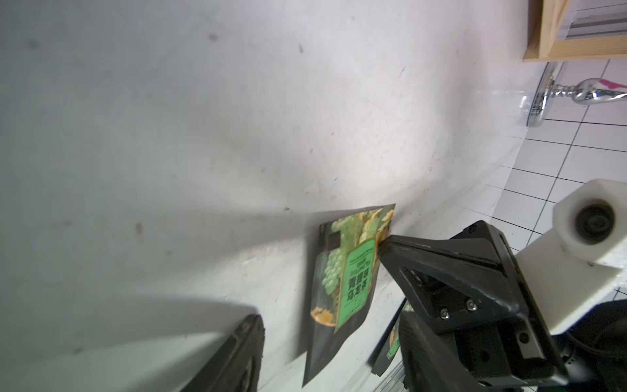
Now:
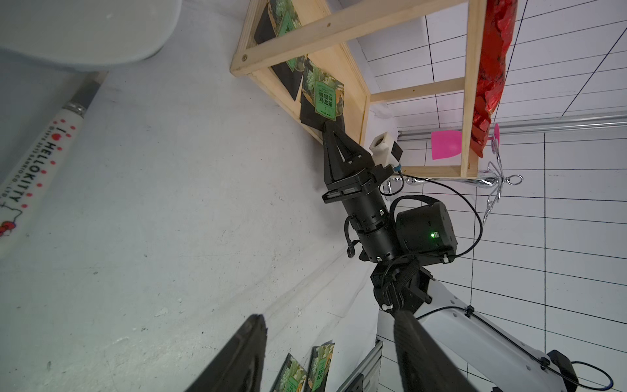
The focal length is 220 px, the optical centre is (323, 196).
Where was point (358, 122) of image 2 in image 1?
out of view
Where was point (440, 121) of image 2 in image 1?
out of view
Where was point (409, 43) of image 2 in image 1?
out of view
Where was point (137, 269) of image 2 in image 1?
[297, 77]
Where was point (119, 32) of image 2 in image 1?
out of view
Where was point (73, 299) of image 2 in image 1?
[184, 89]
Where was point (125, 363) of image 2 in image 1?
[267, 262]
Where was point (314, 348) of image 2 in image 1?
hidden
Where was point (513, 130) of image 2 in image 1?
out of view
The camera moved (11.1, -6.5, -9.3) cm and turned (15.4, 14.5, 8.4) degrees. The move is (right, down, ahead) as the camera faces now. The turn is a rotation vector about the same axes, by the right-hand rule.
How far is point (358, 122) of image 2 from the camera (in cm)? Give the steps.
Same point in image 1: out of view, so can't triangulate
Depth ≈ 45.6 cm
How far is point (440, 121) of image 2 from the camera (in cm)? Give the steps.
Same point in image 1: out of view, so can't triangulate
Depth ≈ 76.0 cm
